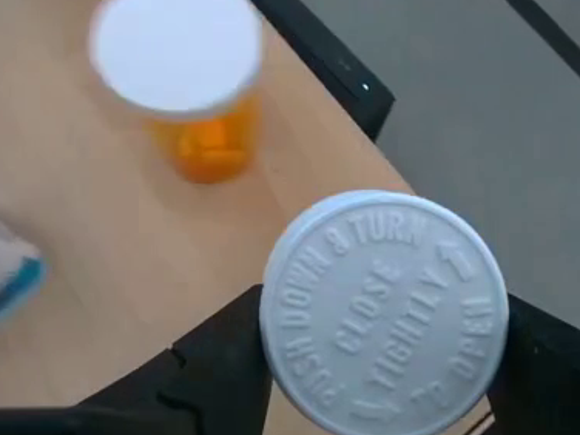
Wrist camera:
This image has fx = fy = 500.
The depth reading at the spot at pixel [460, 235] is 87mm.
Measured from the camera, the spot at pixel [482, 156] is 1212mm away.
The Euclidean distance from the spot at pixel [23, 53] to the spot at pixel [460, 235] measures 200mm.
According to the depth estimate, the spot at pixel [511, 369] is 84mm from the camera.
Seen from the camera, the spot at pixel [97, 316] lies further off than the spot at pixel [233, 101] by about 48mm.
